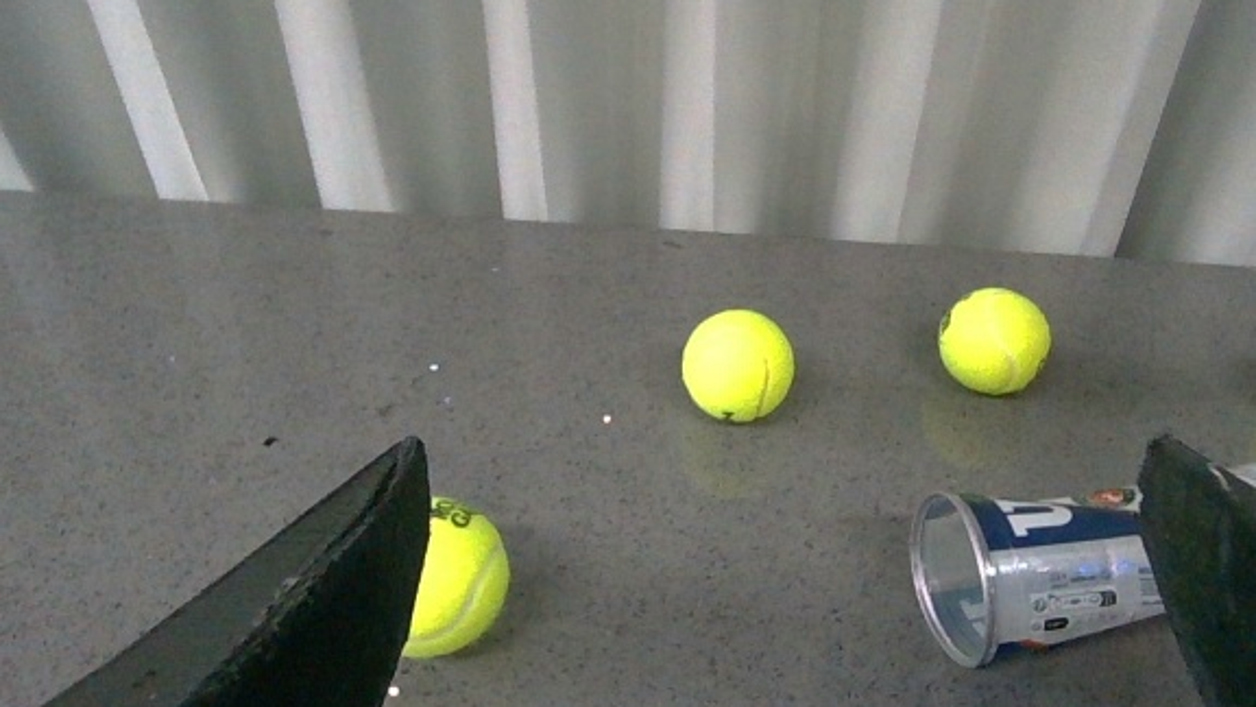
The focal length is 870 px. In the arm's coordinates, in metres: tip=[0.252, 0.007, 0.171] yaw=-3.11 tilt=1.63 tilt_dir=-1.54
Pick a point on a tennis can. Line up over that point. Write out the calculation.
Tennis can: pixel (1056, 561)
Where the gripper would land: below the picture
Gap right in the picture ≈ 0.149 m
Gap up in the picture ≈ 0.195 m
Picture right, in the arm's axes = (cos(yaw), sin(yaw)) = (cos(-3.11), sin(-3.11)) = (-1.000, -0.032)
Picture up, in the arm's axes = (-sin(yaw), cos(yaw)) = (0.032, -1.000)
Move = gap right · picture right + gap up · picture up = 0.149 · (-1.000, -0.032) + 0.195 · (0.032, -1.000) = (-0.143, -0.200) m
Goal = tip + move = (0.252, 0.007) + (-0.143, -0.200) = (0.109, -0.193) m
Distance to move = √((-0.143)² + (-0.200)²) = 0.246 m
Lined up before moving (within 0.02 m)? 0.246 ≥ 0.02, so no
